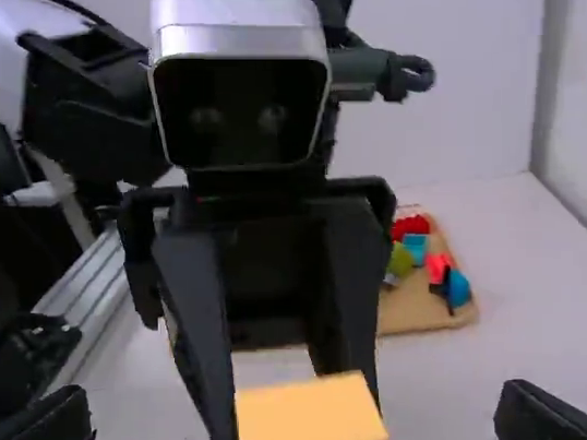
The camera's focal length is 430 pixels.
How far are the tips of the gripper jaws from the block at column 312, row 430 (cm)? Format: JSON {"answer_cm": 0.6}
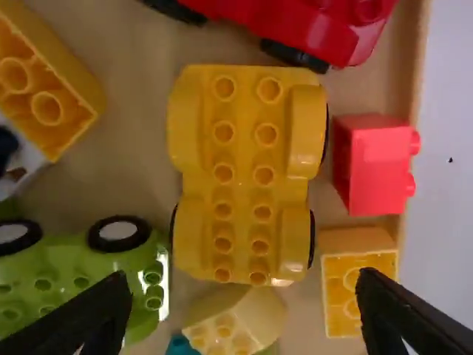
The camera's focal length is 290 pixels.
How far are the tips of the gripper jaws from the red car at column 325, row 25 (cm)? Format: JSON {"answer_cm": 8.6}
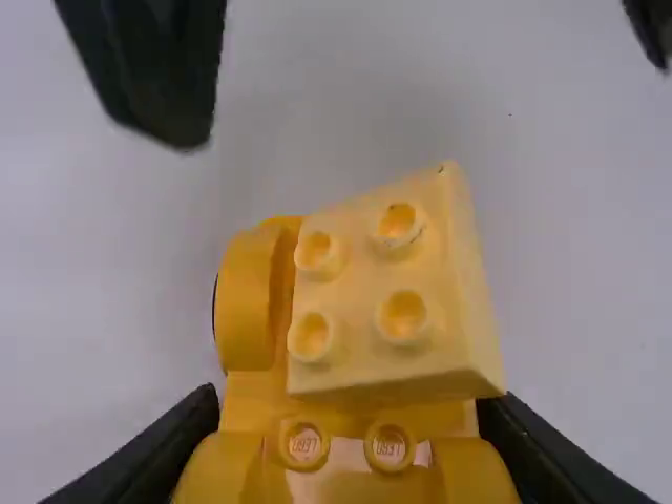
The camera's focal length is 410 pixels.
How far are the tips of the gripper jaws from the pale yellow four-stud block at column 383, row 277 (cm)? Format: JSON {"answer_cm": 4.0}
